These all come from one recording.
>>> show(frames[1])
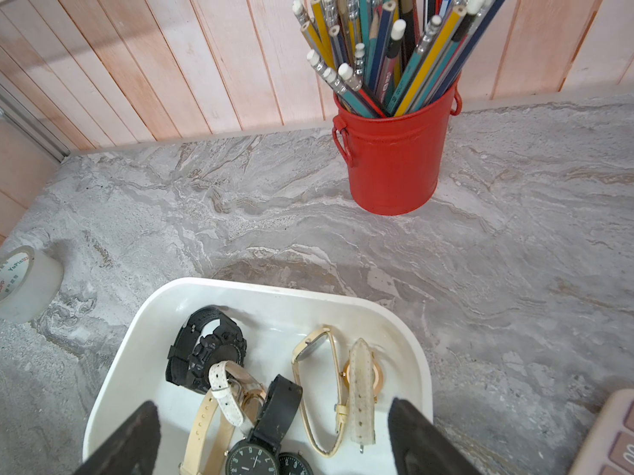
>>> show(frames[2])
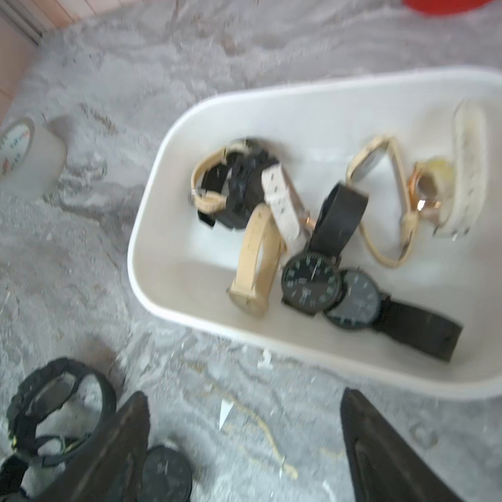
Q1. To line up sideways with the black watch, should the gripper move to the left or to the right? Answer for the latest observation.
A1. Right

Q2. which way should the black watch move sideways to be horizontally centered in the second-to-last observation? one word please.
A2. Right

